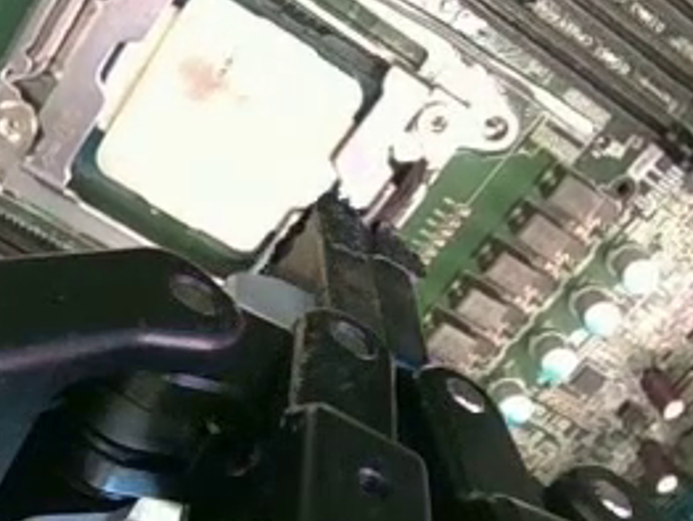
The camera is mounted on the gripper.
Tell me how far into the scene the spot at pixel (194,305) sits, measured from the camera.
Approx. 11.1 centimeters.
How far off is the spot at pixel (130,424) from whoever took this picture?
Approx. 10.5 centimeters.
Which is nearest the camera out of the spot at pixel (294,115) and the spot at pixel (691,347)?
The spot at pixel (294,115).
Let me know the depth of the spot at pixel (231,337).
Approx. 11.2 centimeters.
